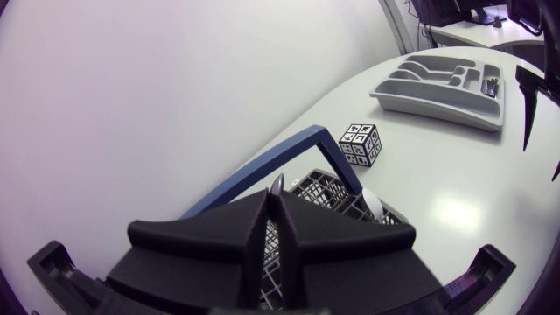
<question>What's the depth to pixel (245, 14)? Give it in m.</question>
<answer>0.582 m.</answer>
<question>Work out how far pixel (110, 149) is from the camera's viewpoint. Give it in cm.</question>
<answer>47.3 cm.</answer>
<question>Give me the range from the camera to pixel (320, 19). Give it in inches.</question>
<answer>28.2 in.</answer>
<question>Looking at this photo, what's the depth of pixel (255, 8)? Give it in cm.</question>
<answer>59.0 cm.</answer>
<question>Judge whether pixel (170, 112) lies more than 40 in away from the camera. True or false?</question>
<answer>False.</answer>
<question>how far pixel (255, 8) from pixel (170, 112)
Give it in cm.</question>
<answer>46.3 cm.</answer>
